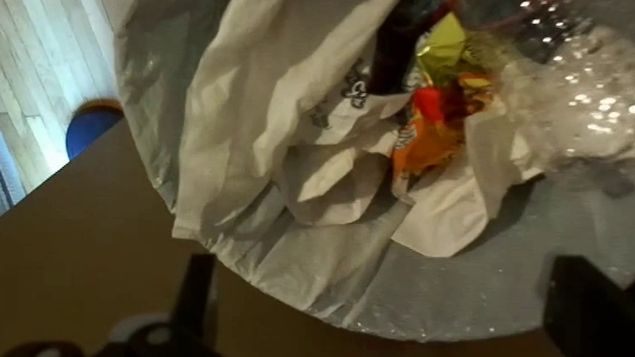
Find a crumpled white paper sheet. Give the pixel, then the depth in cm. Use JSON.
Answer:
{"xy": [283, 79], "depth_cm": 33.1}

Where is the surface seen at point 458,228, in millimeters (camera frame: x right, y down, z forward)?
(86, 31, 386)

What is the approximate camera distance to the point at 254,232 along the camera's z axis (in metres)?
0.39

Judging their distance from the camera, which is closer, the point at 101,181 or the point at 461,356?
the point at 461,356

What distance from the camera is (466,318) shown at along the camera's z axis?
351 millimetres

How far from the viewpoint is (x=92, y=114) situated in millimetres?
1742

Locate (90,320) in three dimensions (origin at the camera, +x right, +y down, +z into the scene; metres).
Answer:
(-0.320, 0.201, 0.833)

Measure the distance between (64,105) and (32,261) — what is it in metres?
0.93

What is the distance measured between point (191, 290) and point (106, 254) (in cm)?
90.1

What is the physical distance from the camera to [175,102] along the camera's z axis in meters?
0.35

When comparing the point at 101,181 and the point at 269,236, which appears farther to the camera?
the point at 101,181

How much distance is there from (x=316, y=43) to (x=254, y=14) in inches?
1.81

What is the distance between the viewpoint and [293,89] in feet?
1.09

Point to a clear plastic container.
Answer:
(601, 96)

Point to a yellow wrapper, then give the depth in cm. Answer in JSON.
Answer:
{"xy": [443, 48], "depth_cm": 35.7}

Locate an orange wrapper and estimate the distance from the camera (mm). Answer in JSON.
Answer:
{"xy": [430, 141], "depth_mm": 356}

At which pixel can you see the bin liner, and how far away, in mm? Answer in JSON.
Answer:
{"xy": [443, 313], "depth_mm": 361}

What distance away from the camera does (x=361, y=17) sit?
0.34 metres

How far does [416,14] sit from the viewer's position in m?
0.36

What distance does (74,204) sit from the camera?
45.66 inches

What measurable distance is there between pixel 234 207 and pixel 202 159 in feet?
0.15

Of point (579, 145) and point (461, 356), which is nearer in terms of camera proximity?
point (579, 145)
